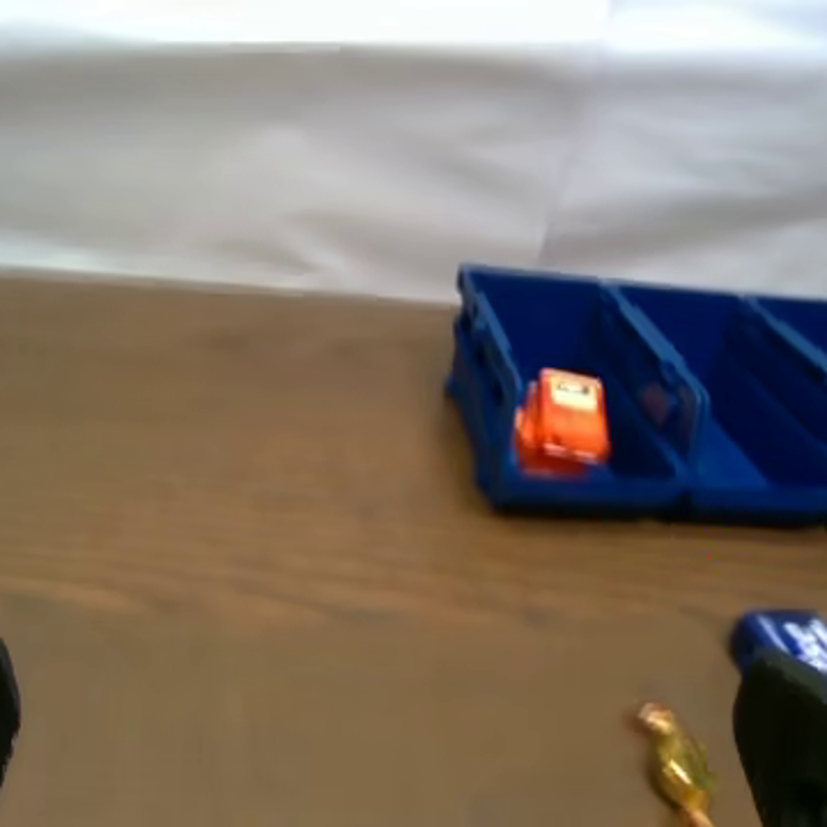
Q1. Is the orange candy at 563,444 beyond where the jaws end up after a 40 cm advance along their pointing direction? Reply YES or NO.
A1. NO

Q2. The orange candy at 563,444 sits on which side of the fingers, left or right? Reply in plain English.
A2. The orange candy at 563,444 is positioned to the gripper's right.

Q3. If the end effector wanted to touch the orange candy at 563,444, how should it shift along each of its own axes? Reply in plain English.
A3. In the gripper's frame, the offset from the fingertips to the orange candy at 563,444 is 9.1 cm right, 11.9 cm down and 28.8 cm forward.

